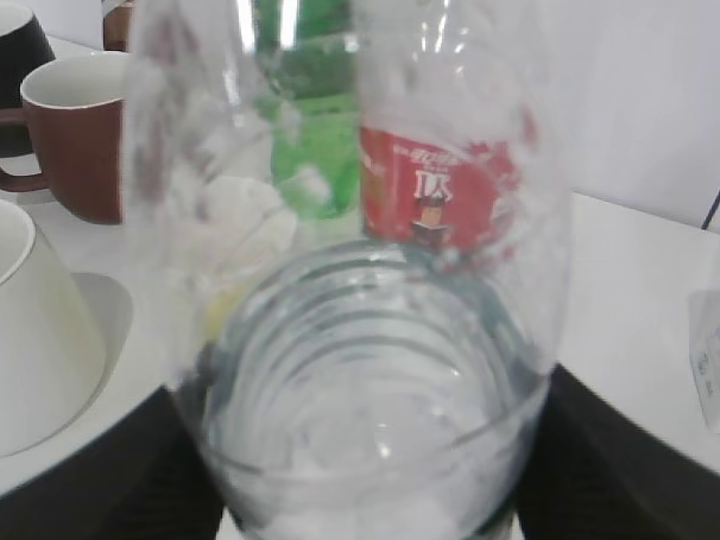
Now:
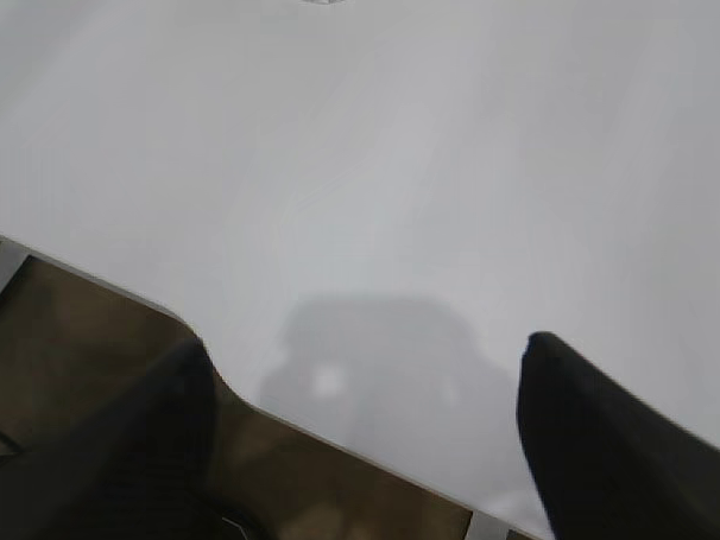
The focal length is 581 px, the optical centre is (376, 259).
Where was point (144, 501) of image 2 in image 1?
on the gripper
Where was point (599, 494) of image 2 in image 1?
on the gripper
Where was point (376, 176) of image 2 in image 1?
out of view
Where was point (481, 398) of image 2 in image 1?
out of view
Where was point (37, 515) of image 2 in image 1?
on the gripper
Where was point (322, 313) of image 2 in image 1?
out of view
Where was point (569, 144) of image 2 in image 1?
out of view
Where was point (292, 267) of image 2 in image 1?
out of view
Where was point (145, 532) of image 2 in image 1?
on the gripper
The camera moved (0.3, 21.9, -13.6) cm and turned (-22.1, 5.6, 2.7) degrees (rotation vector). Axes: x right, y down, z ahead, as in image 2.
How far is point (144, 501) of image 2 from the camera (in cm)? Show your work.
Same point in image 1: it moves with the camera, so can't triangulate
Depth ≈ 8.6 cm
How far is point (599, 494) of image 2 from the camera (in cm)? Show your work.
Same point in image 1: it moves with the camera, so can't triangulate
Depth ≈ 8.6 cm
